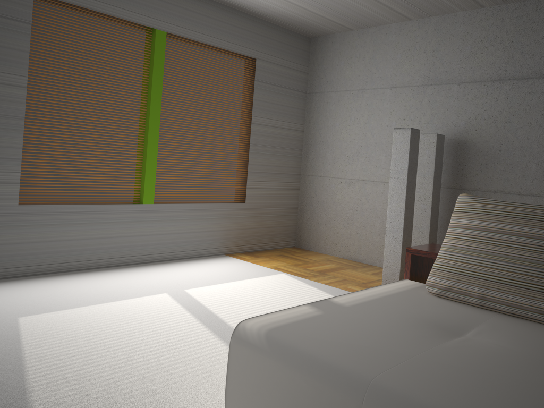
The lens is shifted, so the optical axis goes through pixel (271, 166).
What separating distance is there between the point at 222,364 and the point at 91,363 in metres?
0.75

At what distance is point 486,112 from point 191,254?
3.77 m

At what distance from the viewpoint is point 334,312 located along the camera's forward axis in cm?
227

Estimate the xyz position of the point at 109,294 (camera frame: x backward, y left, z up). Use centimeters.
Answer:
(-401, 139, -109)

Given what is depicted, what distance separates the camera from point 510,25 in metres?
5.07

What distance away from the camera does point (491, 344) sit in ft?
6.57

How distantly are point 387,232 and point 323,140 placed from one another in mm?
2198

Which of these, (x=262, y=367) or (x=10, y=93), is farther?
(x=10, y=93)

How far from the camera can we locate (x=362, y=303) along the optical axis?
2.46 m

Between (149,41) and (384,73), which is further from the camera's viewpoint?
(384,73)

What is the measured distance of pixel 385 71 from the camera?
6.12 meters

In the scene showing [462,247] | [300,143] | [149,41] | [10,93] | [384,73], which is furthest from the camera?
[300,143]

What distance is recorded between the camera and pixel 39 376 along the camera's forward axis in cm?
247

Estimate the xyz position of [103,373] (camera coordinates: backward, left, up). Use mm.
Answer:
(-2570, 920, -1132)

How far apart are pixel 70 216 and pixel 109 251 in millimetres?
571

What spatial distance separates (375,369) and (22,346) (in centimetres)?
225

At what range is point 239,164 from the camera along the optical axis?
645 cm

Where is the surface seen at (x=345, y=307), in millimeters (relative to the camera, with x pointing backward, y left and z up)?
(-2366, -371, -710)

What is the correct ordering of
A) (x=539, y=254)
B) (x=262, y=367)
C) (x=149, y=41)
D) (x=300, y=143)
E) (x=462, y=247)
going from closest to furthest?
1. (x=262, y=367)
2. (x=539, y=254)
3. (x=462, y=247)
4. (x=149, y=41)
5. (x=300, y=143)

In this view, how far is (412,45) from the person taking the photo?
5.86m

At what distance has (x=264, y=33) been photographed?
20.8ft

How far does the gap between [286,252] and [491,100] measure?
10.7ft
